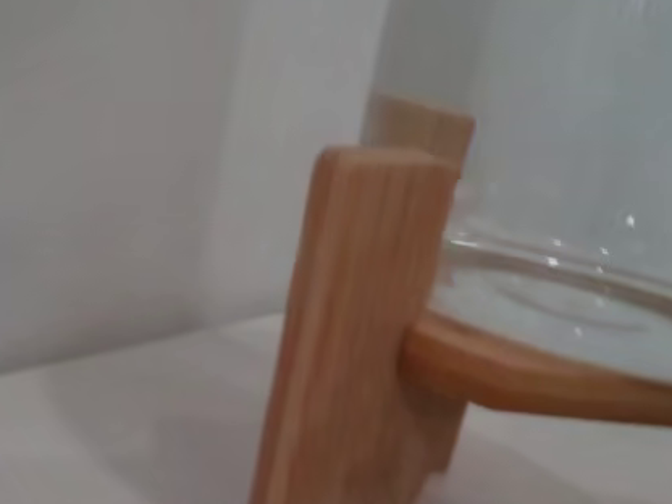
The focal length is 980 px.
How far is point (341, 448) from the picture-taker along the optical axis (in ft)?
0.776

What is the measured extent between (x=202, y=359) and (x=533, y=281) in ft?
0.679

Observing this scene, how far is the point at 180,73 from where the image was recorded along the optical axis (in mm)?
437

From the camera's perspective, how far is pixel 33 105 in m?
0.380

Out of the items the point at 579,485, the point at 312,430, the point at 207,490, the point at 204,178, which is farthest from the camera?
the point at 204,178

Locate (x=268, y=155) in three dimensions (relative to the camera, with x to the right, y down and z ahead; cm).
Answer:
(-3.4, -4.9, 50.5)

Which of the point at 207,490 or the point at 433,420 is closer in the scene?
the point at 433,420

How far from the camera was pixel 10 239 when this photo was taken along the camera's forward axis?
0.392 m

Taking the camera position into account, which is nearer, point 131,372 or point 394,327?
point 394,327

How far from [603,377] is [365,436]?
0.058 m

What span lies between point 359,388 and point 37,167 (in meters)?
0.212

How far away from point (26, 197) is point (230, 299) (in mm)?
149

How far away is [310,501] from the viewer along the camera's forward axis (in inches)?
9.32

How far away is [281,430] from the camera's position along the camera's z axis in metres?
0.227

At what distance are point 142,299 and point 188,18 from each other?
131 millimetres

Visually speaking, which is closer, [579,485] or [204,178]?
[579,485]

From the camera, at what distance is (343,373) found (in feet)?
0.748

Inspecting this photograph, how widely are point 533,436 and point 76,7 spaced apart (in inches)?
10.36

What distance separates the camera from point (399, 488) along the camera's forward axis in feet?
0.844

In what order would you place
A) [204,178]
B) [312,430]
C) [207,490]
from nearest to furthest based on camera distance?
[312,430]
[207,490]
[204,178]

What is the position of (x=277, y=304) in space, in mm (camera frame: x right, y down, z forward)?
(-33, 30, 551)

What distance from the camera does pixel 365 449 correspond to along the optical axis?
0.242 m

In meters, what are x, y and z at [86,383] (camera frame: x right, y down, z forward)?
(-0.102, 0.054, 0.397)
